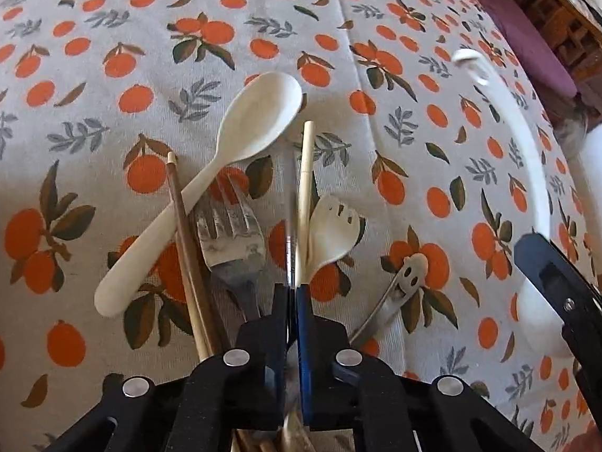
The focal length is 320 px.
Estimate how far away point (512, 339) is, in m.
0.176
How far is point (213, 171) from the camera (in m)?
0.151
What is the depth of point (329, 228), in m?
0.148
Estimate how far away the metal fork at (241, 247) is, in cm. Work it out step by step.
Physical size: about 2.7 cm
Opposite edges: (204, 260), (264, 240)
Apparent size = sqrt((264 - 204)^2 + (260 - 240)^2) = 63 px
Depth = focal length * physical size / apparent size = 320 * 2.7 / 63 = 13.7 cm
